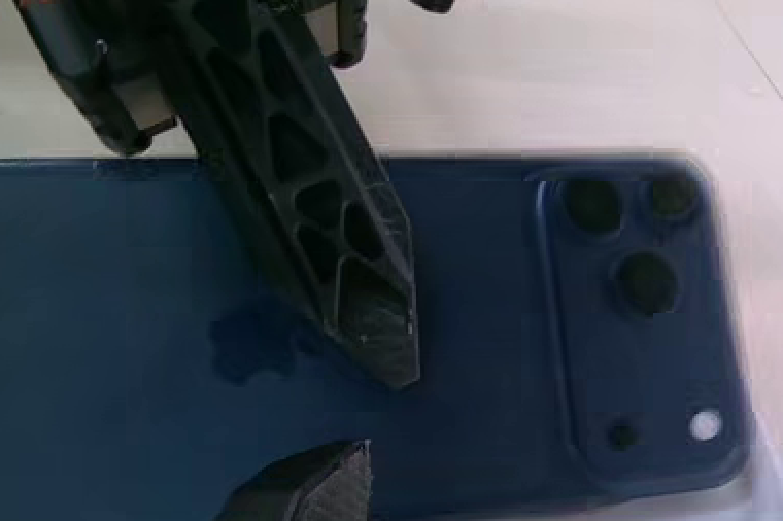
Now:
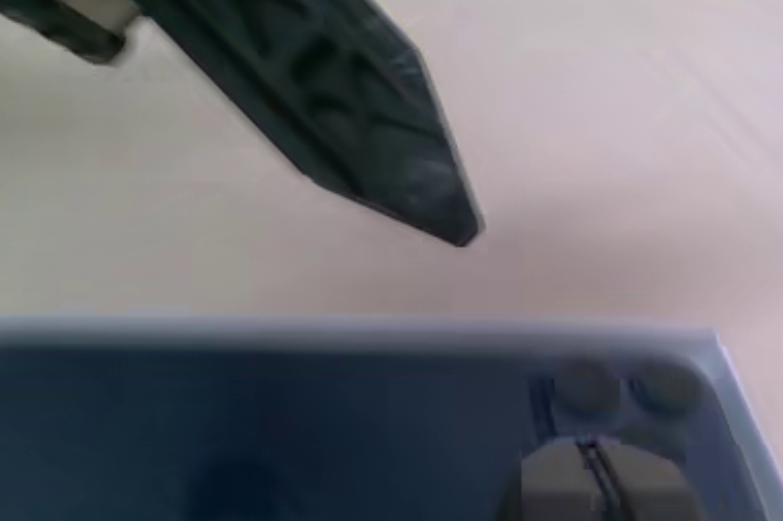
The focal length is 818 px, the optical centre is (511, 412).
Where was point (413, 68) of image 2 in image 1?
moved
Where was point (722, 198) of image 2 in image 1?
[725, 136]
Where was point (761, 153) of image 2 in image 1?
[770, 101]
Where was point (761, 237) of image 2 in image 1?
[753, 174]
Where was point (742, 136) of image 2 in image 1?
[756, 84]
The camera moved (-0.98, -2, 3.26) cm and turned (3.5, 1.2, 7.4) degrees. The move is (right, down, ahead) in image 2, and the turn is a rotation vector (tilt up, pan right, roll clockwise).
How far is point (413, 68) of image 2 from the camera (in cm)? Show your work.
Same point in image 1: it moved, so can't triangulate
Estimated depth ≈ 12.8 cm
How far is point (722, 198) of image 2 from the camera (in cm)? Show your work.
Same point in image 1: (725, 136)
Lens distortion: small
Corrected for the turn = (725, 136) rotated by (-3.5, -1.2, -7.4) degrees = (670, 168)
Shift in x = 670 - 722 = -52 px
Pixels from centre = 670 - 511 = 159 px
Depth = (focal length * move right - pixels from centre * move ahead) / shift = (818 * (-0.98) - 159 * 3.26) / (-52) = (-801.64 - 518.34) / (-52) = -1319.98 / (-52) = 25.4 cm
